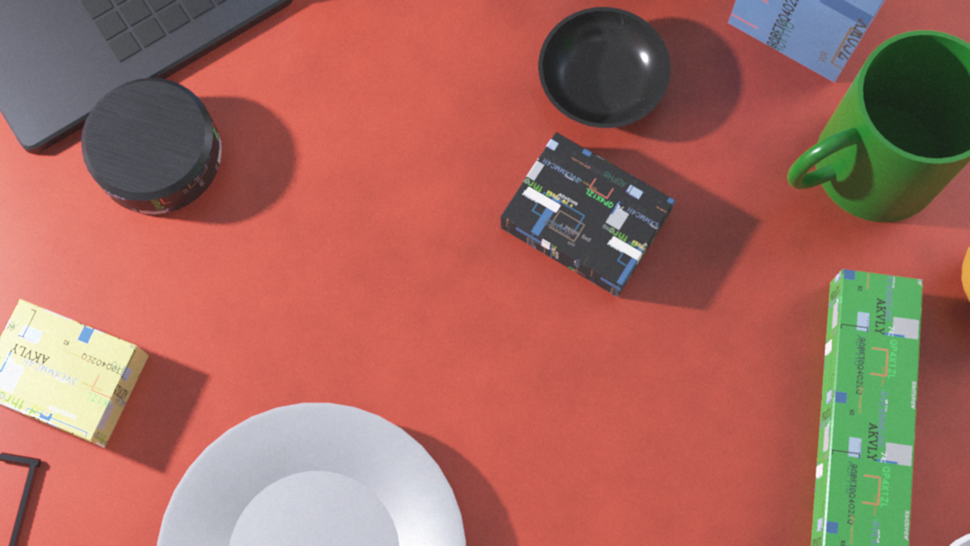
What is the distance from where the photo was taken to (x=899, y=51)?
0.784 m

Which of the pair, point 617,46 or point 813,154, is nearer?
point 813,154

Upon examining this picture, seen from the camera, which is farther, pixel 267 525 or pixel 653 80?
pixel 653 80

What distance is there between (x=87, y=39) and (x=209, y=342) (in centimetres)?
22.7

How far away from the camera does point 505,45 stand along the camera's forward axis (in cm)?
88.4

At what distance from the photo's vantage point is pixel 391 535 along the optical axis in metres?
0.789

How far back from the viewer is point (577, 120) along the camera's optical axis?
0.844 m

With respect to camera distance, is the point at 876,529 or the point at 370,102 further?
the point at 370,102

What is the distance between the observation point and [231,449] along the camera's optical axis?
0.793 metres

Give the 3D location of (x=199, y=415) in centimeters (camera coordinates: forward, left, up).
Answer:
(81.5, 17.9, -8.9)

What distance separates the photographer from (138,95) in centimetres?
83.9

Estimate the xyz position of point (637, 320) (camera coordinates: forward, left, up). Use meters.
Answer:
(0.829, -0.098, -0.030)

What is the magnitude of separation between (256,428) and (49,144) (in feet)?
0.798

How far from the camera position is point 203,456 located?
79.0 centimetres

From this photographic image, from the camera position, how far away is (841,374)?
0.784 m

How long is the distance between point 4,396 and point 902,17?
0.636 meters

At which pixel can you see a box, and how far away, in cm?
[586, 214], 82.1 cm

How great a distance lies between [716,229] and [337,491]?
0.295 meters
